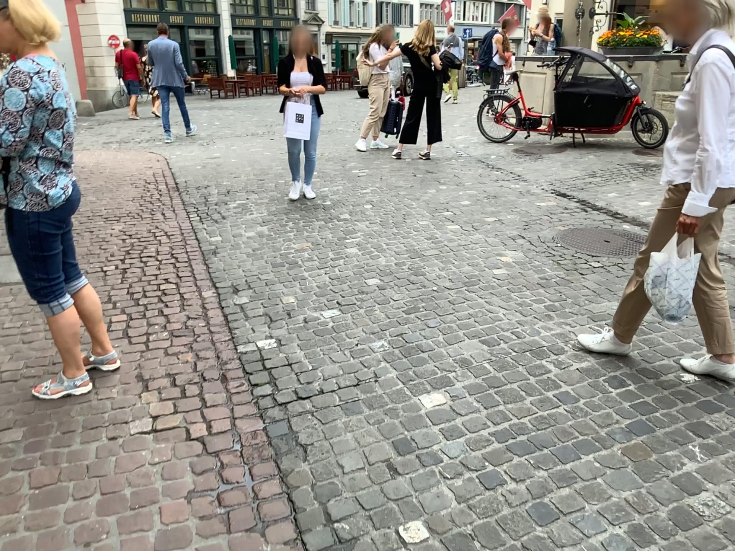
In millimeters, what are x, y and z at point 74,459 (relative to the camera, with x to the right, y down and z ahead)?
(-1075, 688, 2291)

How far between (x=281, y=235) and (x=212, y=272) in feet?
2.70

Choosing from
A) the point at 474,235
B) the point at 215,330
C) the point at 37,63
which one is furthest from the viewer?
the point at 474,235

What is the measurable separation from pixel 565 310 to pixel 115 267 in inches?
120

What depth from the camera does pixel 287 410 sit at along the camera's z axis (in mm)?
2596

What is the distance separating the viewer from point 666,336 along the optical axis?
9.63 feet

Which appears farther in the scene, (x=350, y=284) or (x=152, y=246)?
(x=152, y=246)

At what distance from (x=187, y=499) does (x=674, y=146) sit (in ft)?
7.41

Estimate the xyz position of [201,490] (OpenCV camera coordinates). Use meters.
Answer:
(-0.56, 0.75, 2.14)

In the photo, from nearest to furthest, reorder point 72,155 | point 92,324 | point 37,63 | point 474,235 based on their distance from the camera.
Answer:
point 37,63, point 72,155, point 92,324, point 474,235

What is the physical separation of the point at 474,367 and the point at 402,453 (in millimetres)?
683

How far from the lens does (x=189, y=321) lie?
3.46 m

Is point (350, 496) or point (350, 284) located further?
point (350, 284)

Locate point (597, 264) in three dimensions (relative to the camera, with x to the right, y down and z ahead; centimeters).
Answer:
(155, -8, 402)

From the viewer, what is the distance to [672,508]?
1.93 meters

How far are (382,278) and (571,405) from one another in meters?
1.66

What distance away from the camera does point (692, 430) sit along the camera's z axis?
7.50ft

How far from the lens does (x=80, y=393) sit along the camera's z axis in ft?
8.74

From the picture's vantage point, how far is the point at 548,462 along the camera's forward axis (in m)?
2.17

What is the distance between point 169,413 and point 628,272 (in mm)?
2879

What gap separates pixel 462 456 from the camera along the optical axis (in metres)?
2.24

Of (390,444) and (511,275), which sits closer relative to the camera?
(390,444)

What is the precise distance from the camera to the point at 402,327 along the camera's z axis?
3.23m
